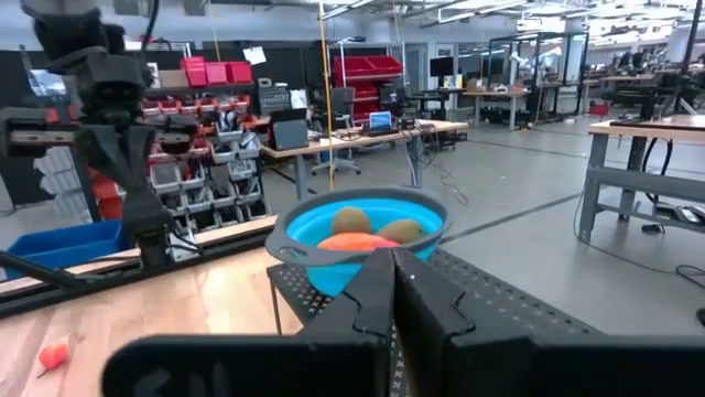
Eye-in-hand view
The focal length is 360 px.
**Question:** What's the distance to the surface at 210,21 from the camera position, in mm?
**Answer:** 4429 millimetres or so.

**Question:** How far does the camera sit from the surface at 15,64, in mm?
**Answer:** 3060 millimetres from the camera.

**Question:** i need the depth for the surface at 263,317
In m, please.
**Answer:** Approximately 0.596 metres.

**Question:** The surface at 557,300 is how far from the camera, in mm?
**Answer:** Its depth is about 1961 millimetres.

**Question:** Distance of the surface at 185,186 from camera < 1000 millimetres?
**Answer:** No

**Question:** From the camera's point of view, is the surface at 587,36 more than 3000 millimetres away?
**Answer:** Yes

